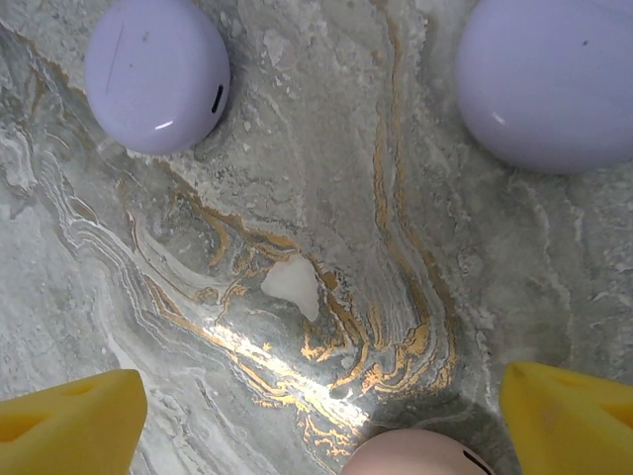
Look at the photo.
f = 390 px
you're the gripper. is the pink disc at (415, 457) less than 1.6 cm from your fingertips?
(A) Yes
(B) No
(B)
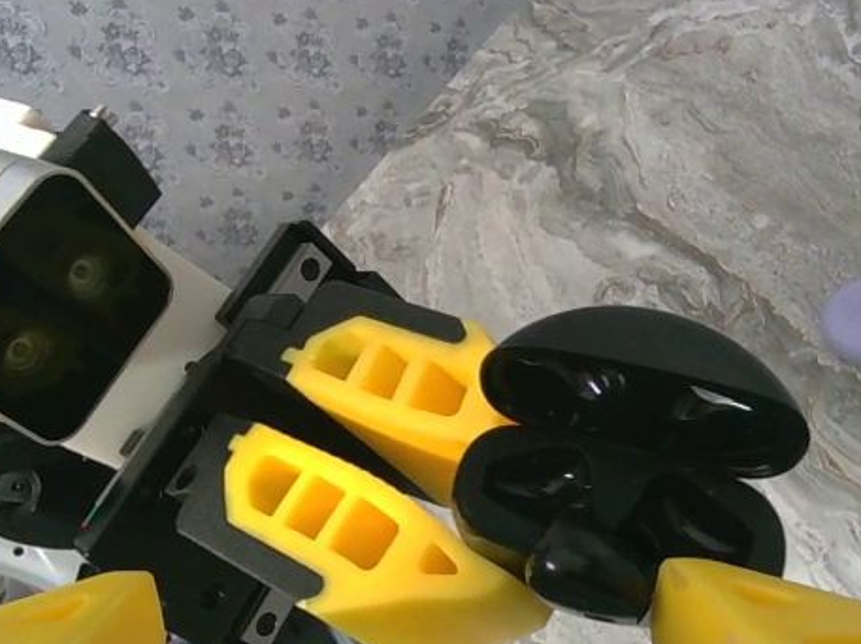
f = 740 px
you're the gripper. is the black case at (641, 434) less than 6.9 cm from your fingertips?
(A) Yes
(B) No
(A)
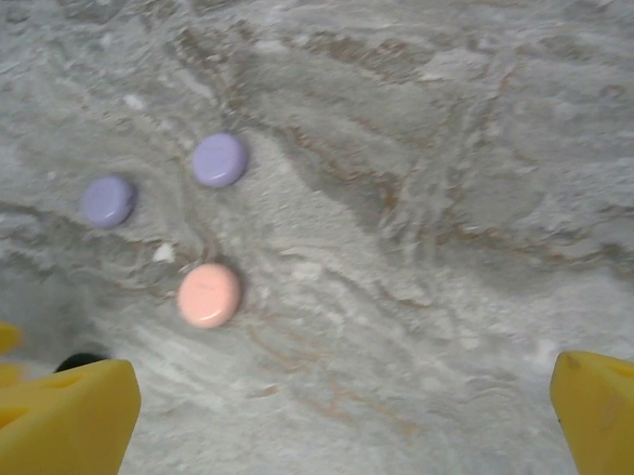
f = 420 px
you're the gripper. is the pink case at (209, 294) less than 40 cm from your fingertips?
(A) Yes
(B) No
(A)
